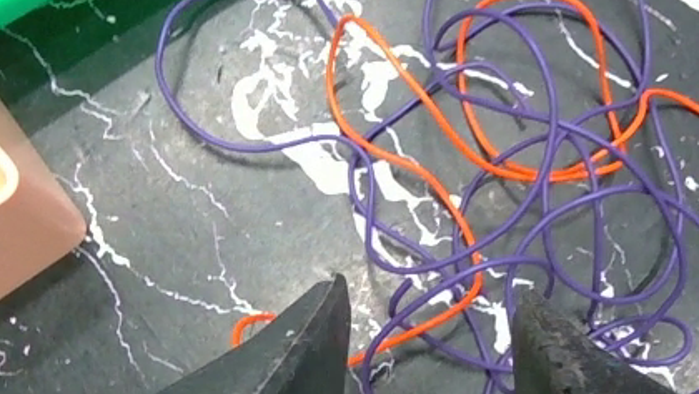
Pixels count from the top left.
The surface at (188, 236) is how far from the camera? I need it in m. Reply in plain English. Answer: The range from the camera to the surface at (188, 236) is 0.210 metres.
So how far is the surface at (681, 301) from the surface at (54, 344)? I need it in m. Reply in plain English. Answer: The actual distance between the surface at (681, 301) and the surface at (54, 344) is close to 0.175 metres.
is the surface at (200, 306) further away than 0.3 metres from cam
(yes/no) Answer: No.
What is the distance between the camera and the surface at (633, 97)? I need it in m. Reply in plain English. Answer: Along the camera's viewing axis, the surface at (633, 97) is 0.215 metres out.
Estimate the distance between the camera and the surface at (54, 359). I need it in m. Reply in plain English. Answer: The surface at (54, 359) is at a depth of 0.201 metres.
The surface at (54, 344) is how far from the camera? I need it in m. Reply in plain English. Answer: The camera depth at the surface at (54, 344) is 0.202 metres.
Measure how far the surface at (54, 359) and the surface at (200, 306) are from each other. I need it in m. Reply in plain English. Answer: Measured in 3D, the distance from the surface at (54, 359) to the surface at (200, 306) is 0.040 metres.
